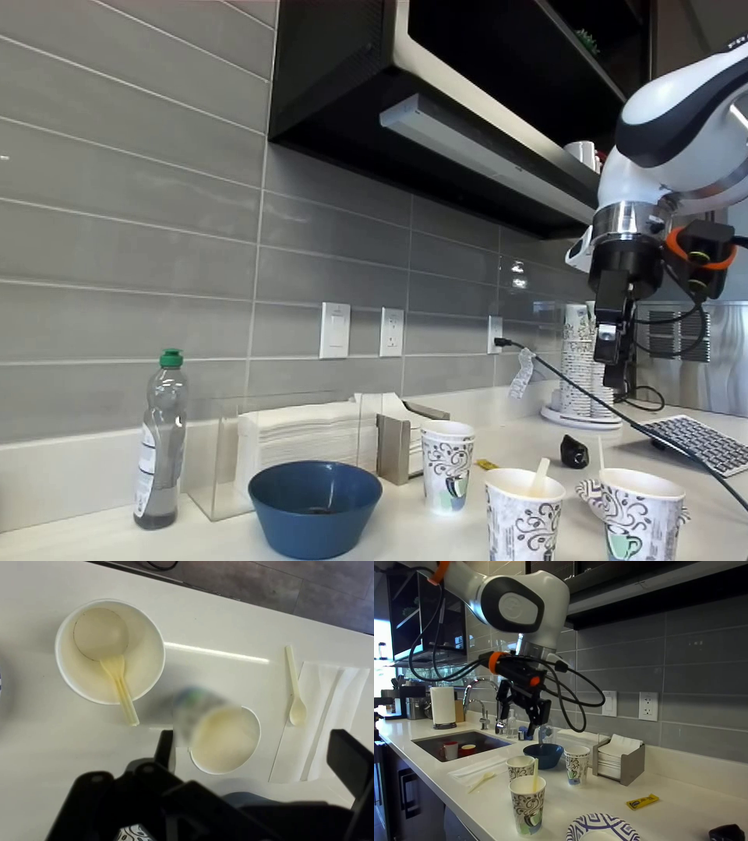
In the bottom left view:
(1) Camera-to-loose spoon at 295,687 range?
Solution: 45.5 cm.
(2) So how far away from us is the white sheet at 342,693 in this picture?
Solution: Approximately 50.8 cm.
(3) Tell me the distance between the spot at pixel 214,575 and the spot at pixel 214,767.
Solution: Best guess: 106.3 cm.
(4) Compute the depth of the spot at pixel 69,741 in camera coordinates.
Solution: Depth: 37.1 cm.
(5) Which is nearer to us in this shot, the bench at 45,762 or the spot at pixel 306,733?
Solution: The bench at 45,762 sits closer.
